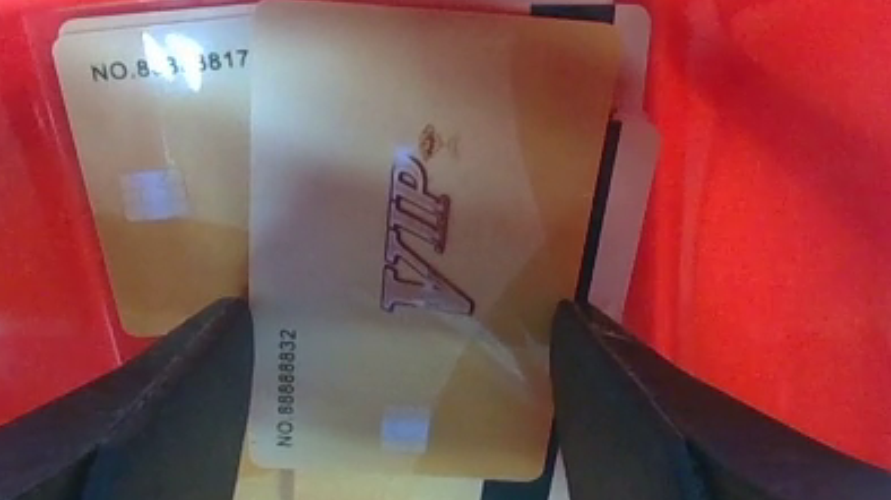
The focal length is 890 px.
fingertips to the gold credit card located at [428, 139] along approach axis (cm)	1.0
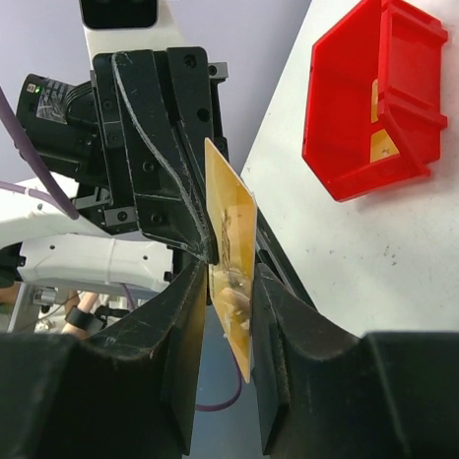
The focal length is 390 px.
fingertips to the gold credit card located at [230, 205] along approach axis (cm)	0.8
